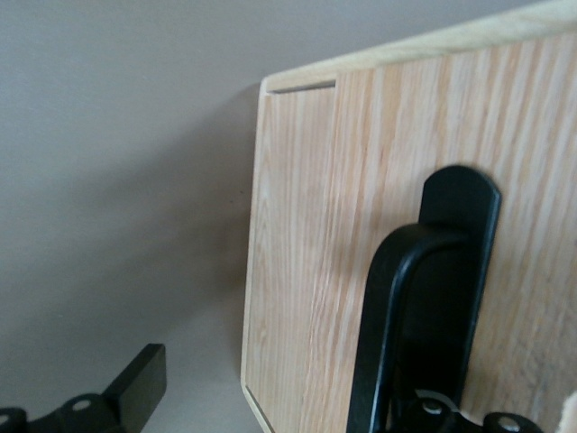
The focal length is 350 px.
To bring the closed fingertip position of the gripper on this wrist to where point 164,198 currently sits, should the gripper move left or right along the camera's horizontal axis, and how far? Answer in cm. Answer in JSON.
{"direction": "left", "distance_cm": 10.0}

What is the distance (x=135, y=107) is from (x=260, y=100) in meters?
0.107

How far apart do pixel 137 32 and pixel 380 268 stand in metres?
0.261

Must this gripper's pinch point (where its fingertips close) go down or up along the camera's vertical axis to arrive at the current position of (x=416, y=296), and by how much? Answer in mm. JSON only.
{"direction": "up", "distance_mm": 21}

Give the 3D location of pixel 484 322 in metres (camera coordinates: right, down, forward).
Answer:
(0.071, 0.037, 0.127)

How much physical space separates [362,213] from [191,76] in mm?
199

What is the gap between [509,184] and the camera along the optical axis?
12.0 cm

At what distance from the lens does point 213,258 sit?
348 millimetres

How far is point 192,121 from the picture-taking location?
0.302 m

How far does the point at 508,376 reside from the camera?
0.120m

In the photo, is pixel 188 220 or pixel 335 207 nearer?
pixel 335 207

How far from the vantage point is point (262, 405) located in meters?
0.347

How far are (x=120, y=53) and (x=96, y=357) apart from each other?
0.856ft

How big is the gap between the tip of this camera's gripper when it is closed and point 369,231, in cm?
7.4

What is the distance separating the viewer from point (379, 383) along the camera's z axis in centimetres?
12.2

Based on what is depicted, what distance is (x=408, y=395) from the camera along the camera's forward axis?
11.1 cm

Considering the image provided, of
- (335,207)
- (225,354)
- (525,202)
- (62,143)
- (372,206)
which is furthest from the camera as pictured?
(225,354)

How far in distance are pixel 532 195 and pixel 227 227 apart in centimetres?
27.3

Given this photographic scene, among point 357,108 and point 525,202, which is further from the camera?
point 357,108

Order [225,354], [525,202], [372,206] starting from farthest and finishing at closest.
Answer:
[225,354] → [372,206] → [525,202]

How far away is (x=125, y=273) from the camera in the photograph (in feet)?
1.016

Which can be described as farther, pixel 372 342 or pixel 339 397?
pixel 339 397

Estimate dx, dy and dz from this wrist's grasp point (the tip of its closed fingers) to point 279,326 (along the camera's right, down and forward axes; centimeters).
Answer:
(0.2, 3.9, 14.2)

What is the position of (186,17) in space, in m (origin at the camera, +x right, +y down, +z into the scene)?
(-0.084, -0.163, 0.278)

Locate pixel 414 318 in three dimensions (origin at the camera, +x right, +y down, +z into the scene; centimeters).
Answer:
(5.2, 4.1, 14.7)

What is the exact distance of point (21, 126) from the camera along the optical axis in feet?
0.809

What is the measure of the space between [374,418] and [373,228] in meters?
0.087
